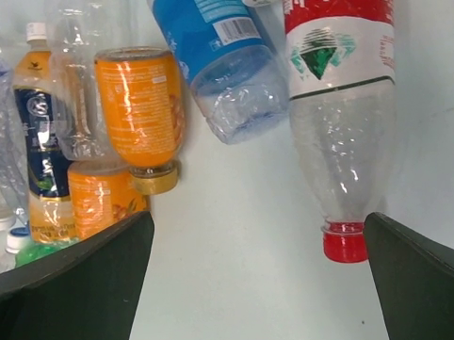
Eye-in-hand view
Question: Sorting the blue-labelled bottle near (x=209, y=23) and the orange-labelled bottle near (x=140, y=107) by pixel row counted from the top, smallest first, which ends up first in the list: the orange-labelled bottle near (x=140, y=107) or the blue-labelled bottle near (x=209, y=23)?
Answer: the blue-labelled bottle

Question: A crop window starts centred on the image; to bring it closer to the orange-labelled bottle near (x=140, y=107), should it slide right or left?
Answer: left

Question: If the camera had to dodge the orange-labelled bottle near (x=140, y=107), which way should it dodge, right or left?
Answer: right

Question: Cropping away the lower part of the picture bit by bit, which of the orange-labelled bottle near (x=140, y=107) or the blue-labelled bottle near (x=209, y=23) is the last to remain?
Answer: the blue-labelled bottle

